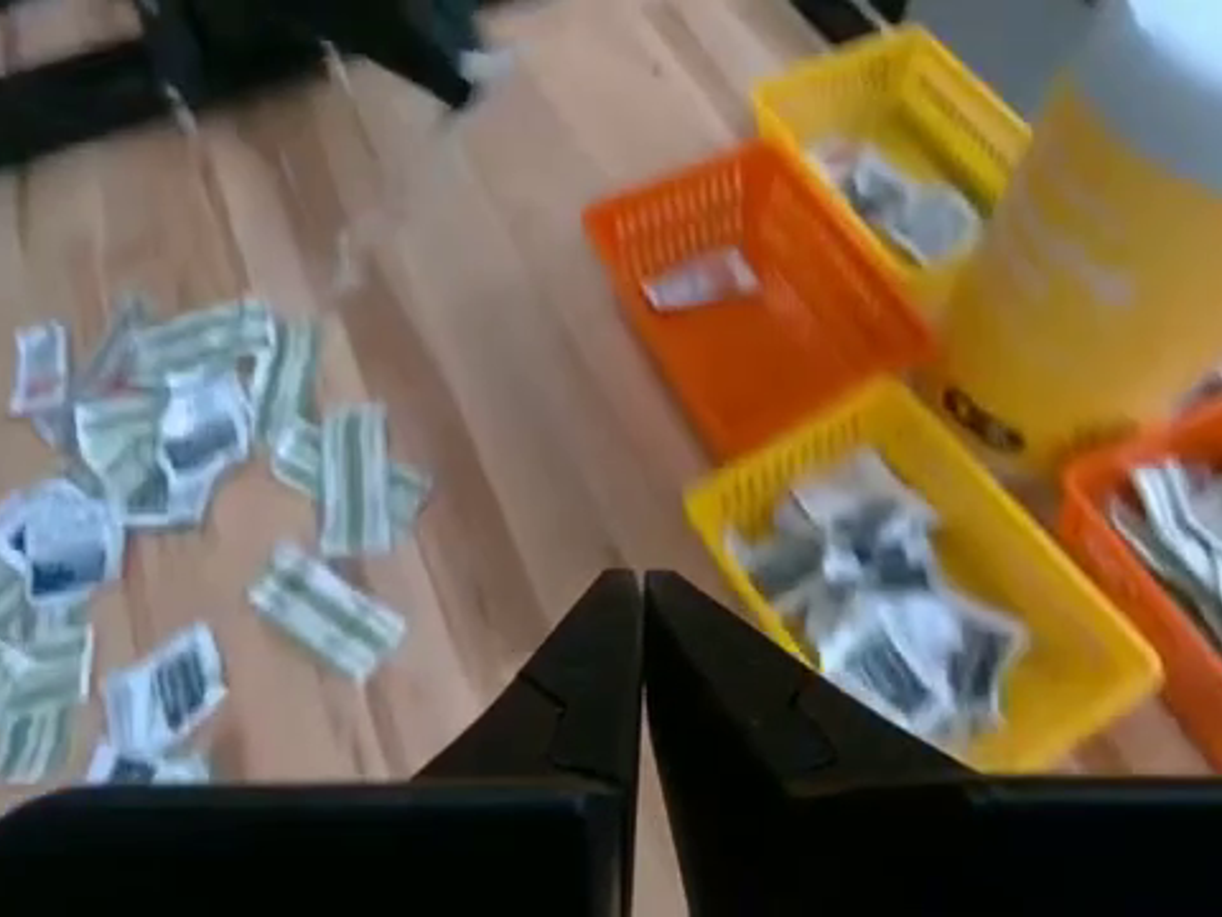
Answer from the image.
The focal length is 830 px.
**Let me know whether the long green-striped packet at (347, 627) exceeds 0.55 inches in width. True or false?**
true

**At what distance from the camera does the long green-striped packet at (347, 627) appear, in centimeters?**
approx. 38.4 centimeters

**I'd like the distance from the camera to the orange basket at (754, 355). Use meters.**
approx. 0.435 meters

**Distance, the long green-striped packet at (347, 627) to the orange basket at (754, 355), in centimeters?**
approx. 24.6 centimeters

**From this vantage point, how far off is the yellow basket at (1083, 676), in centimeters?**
approx. 32.3 centimeters

